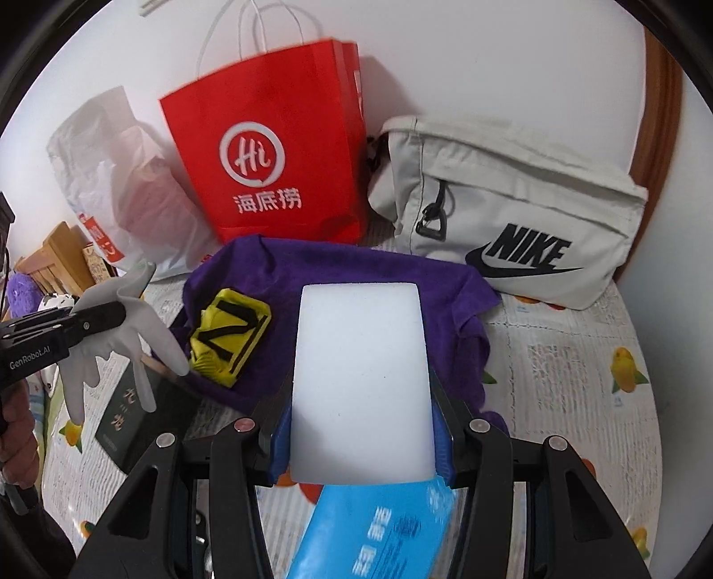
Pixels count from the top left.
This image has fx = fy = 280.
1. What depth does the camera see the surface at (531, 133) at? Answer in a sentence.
I'd say 0.227m.
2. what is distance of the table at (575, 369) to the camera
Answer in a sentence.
That's 0.231m.
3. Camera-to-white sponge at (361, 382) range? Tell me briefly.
0.095m from the camera.
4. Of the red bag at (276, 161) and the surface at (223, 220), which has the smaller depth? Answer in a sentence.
It's the red bag at (276, 161).
